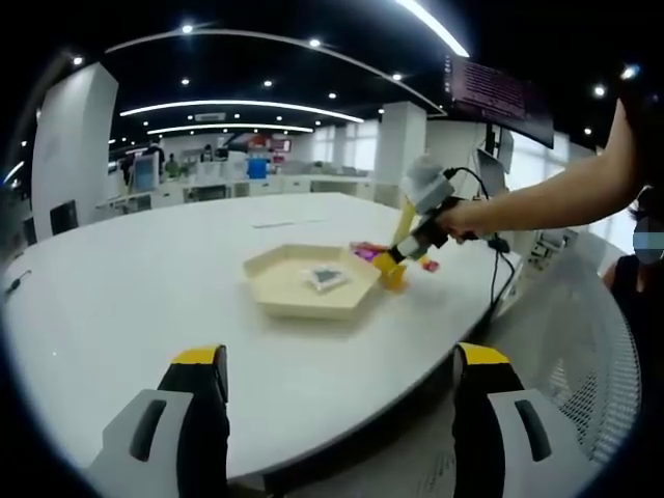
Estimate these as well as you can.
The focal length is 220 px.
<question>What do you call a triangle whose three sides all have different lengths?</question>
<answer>a scalene triangle</answer>
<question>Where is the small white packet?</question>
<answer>in the cream tray</answer>
<question>Please report how much more distance separates the camera from the spot at (328, 113) than from the spot at (191, 383). Give it in cm.</question>
<answer>465.8</answer>
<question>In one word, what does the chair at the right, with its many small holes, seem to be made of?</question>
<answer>Mesh</answer>
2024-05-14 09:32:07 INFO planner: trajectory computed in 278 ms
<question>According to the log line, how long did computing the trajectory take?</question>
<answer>278 ms</answer>
<question>Tell me how far into the scene the spot at (154, 239) sits, measured from the camera. Give it in cm.</question>
<answer>47.2</answer>
<question>How far from the camera would you say the spot at (321, 223) is, in cm?</question>
<answer>71.7</answer>
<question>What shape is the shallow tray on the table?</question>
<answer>The tray is hexagonal.</answer>
